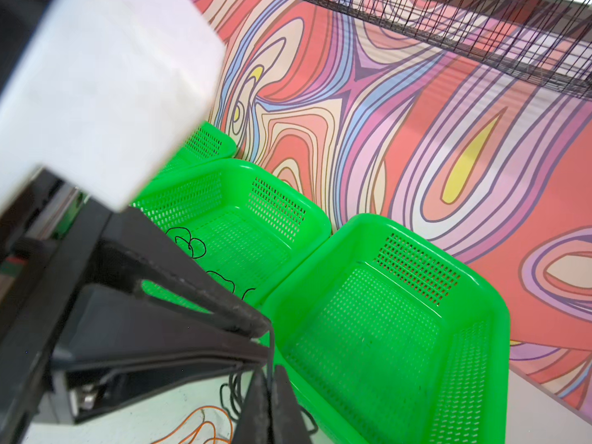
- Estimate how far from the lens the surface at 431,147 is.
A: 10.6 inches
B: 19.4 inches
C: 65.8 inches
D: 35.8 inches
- B
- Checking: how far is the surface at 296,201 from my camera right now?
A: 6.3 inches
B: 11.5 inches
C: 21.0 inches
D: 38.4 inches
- C
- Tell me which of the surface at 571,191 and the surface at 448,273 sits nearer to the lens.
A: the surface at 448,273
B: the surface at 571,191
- B
